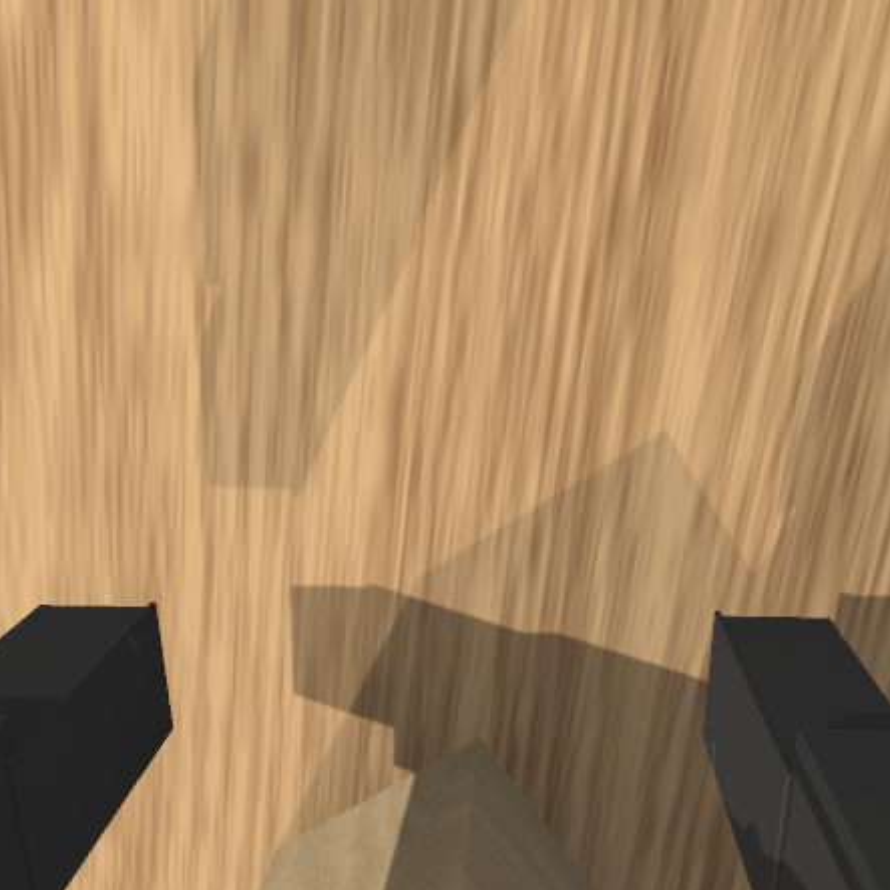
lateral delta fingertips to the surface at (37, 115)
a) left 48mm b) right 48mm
a

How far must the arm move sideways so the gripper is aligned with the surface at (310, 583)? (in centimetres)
left 1.9cm

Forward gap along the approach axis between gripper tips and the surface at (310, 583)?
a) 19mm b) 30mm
a

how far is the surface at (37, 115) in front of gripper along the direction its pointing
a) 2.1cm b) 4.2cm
a

